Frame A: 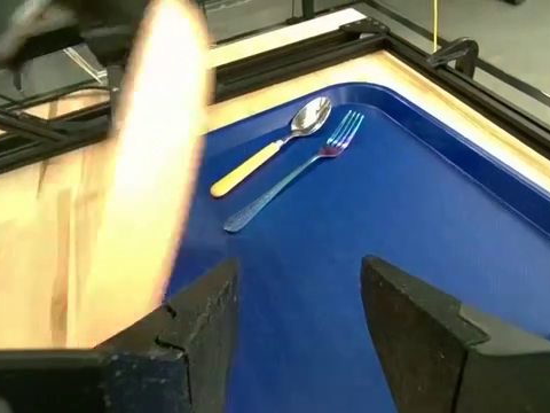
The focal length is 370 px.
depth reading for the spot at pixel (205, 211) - 38.9 cm.
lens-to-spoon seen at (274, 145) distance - 44.4 cm.
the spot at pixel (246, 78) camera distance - 54.8 cm.
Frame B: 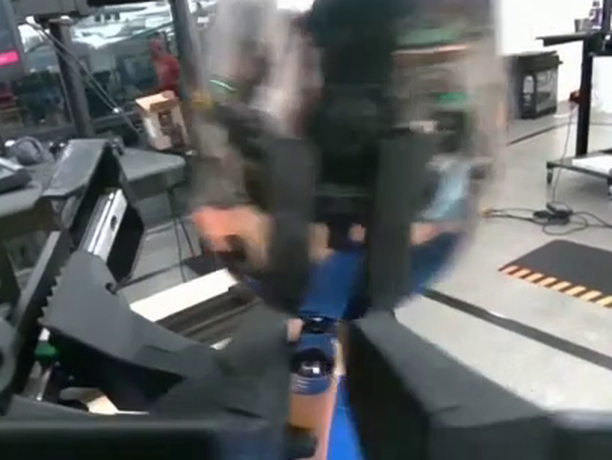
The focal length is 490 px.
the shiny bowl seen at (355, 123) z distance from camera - 7.6 cm.
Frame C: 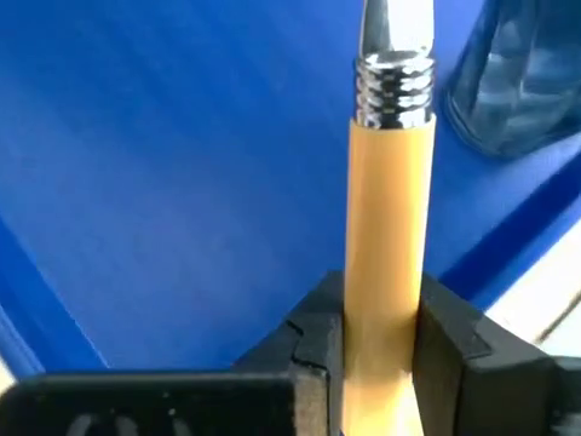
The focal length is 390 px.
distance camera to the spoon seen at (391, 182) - 6.9 cm.
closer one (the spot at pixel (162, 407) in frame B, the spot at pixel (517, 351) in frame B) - The spot at pixel (162, 407) in frame B.
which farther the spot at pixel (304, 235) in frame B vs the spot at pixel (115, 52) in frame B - The spot at pixel (115, 52) in frame B.
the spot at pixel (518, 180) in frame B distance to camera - 365.9 cm.
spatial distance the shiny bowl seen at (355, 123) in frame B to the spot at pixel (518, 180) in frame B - 391.3 cm.
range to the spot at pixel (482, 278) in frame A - 30.0 cm.
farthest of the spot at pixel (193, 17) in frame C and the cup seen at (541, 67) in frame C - The spot at pixel (193, 17) in frame C.
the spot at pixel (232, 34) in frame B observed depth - 8.1 cm.
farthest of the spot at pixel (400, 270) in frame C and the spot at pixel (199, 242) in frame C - The spot at pixel (199, 242) in frame C.
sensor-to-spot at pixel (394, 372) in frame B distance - 7.3 cm.
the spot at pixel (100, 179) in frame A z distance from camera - 45.1 cm.
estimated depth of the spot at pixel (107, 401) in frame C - 3.6 cm.
